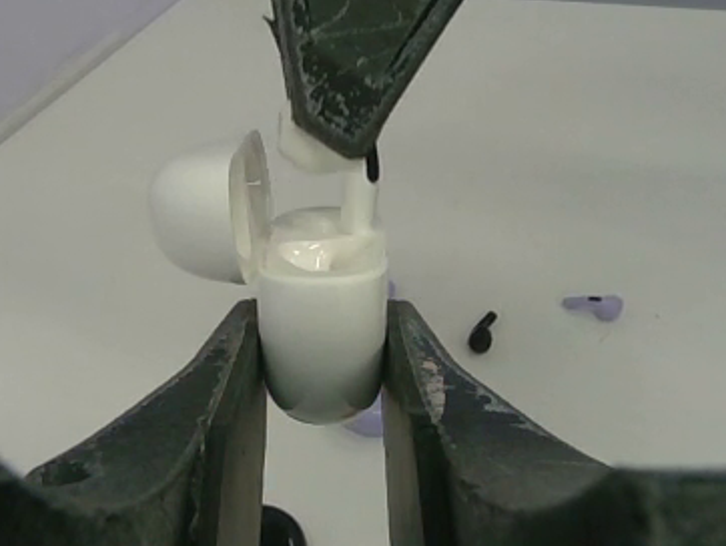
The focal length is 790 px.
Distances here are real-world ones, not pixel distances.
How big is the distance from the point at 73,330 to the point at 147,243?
0.282 feet

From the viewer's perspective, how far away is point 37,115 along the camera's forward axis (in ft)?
2.429

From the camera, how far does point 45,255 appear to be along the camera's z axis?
582 millimetres

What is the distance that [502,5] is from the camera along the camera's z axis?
2.432 ft

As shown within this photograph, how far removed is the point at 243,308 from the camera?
14.0 cm

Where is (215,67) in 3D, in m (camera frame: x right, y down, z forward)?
(-0.145, -0.201, 0.750)

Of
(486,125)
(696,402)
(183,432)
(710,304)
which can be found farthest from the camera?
(486,125)

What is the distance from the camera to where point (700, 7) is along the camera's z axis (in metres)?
0.746

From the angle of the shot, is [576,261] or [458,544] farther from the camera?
[576,261]

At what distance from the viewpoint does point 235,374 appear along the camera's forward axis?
0.108m

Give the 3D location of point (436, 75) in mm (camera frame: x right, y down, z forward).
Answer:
(63, -171, 670)

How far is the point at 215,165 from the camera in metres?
0.116

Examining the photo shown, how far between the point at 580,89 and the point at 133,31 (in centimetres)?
49.2

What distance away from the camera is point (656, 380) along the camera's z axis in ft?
1.380

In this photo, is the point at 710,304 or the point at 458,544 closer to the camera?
the point at 458,544

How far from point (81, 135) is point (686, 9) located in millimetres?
553

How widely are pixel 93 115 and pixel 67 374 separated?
320 mm

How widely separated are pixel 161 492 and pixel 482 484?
0.090 ft

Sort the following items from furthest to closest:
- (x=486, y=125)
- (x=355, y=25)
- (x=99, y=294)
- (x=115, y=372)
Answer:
(x=486, y=125) > (x=99, y=294) > (x=115, y=372) > (x=355, y=25)

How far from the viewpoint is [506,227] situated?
0.521 m

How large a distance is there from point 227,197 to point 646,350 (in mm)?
370

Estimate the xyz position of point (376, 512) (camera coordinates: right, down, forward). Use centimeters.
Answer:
(0.6, 11.7, 39.4)

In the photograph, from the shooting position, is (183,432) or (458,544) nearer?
(458,544)
